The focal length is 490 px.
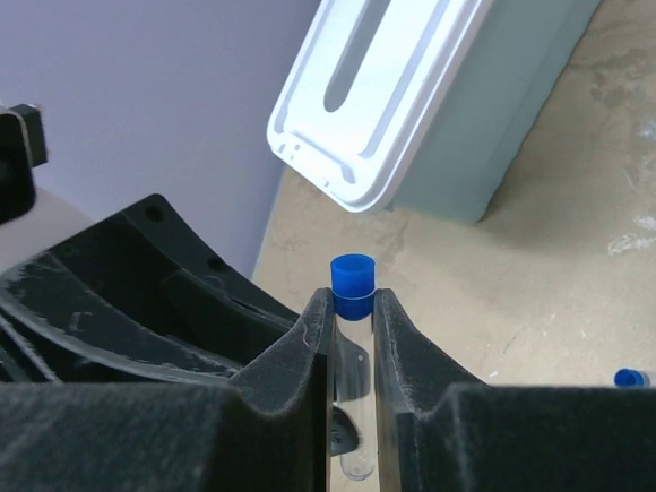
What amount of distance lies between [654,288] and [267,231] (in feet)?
1.87

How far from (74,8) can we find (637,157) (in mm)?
689

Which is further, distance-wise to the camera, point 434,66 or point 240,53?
point 240,53

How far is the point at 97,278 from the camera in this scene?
186 mm

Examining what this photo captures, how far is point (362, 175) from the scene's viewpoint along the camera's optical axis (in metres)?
0.38

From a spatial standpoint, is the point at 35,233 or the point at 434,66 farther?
the point at 434,66

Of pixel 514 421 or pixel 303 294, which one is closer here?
pixel 514 421

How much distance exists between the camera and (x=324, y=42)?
46.2 centimetres

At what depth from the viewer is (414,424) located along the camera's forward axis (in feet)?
0.15

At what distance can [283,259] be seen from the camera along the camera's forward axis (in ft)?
2.40

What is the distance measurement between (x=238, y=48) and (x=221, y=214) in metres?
0.26

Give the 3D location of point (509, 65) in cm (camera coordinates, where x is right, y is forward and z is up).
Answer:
(14.1, 37.1, 14.0)

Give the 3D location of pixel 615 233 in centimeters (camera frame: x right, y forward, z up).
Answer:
(21.8, 35.7, 0.9)

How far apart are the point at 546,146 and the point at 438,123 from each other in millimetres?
130

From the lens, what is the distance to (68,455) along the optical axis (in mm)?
33

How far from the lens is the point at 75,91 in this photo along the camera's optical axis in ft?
2.23

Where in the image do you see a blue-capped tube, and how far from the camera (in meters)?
[352,279], 0.136 meters

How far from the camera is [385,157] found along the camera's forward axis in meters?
0.35
